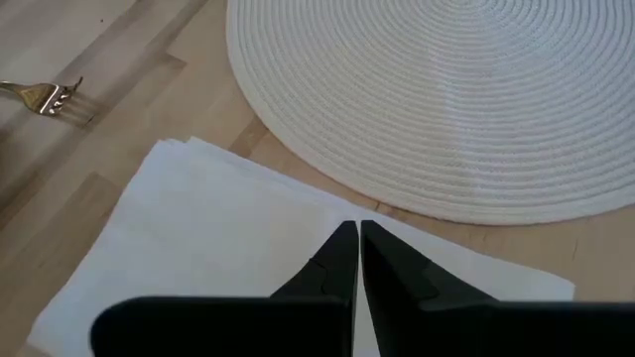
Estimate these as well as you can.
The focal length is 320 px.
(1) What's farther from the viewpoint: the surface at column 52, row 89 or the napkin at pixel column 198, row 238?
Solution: The surface at column 52, row 89 is deeper.
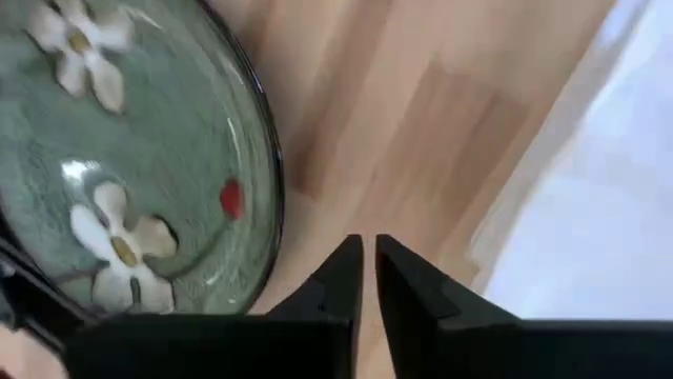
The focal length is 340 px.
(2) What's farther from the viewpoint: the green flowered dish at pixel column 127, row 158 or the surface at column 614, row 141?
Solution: The green flowered dish at pixel column 127, row 158 is deeper.
